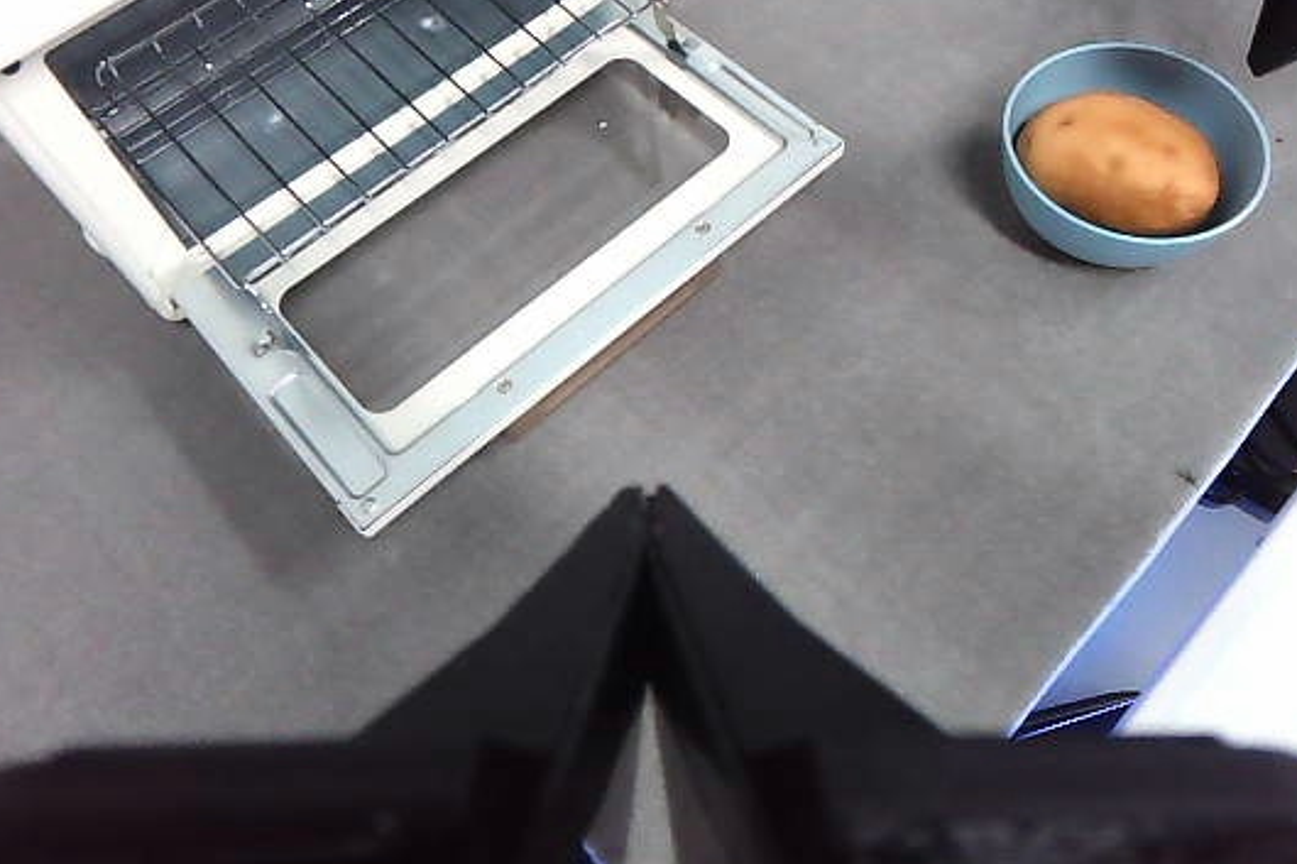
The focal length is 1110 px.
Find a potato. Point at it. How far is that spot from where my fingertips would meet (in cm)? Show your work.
Where the fingertips would meet: at (653, 567), depth ≈ 12.3 cm
Potato: at (1107, 152), depth ≈ 52.5 cm
Forward = object depth - fingertip depth = 52.5 - 12.3 = 40.2 cm
Right of the fingertips ≈ 21.7 cm
Down from the fingertips ≈ -9.9 cm
Distance = √(forward² + right² + down²) = √(40.2² + 21.7² + (-9.9)²) = 46.7 cm
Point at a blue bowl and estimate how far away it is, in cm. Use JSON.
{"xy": [1129, 67], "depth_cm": 56.4}
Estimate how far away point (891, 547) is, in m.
0.493
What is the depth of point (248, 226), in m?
0.535
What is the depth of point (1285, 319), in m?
0.542
